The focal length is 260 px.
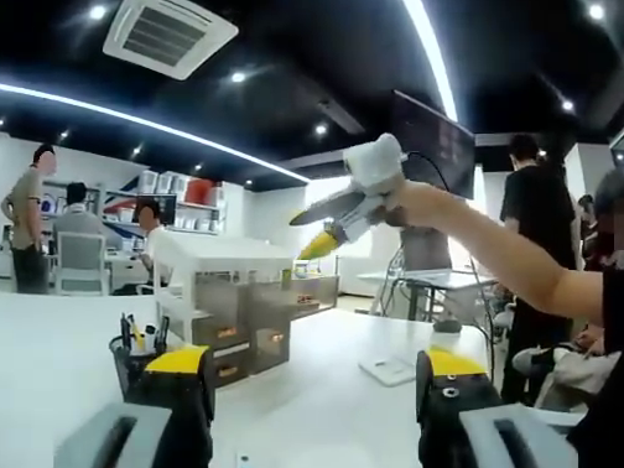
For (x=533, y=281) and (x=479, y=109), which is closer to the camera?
(x=533, y=281)

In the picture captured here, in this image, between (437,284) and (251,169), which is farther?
(251,169)

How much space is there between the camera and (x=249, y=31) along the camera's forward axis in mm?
1865

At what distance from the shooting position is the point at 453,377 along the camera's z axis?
0.078 meters

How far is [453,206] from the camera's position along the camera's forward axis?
33.4 centimetres

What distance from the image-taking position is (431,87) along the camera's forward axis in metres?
2.537

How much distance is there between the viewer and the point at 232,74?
2.539m

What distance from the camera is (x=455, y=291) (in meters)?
0.713

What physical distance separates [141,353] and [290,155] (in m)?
5.002

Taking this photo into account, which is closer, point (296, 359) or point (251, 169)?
point (296, 359)

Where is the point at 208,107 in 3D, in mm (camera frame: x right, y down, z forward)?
(-1471, -1784, 3184)

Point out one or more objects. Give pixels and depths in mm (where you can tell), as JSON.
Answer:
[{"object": "black pen cup", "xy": [135, 358], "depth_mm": 249}, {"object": "white table", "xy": [27, 359]}]

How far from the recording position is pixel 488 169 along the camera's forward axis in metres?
4.100

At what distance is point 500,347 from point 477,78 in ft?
9.501

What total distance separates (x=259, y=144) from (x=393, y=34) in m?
3.168

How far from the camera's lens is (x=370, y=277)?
235.8cm

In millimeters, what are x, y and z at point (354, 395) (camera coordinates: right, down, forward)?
(70, 269, 371)

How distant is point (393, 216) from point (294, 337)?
0.451 metres
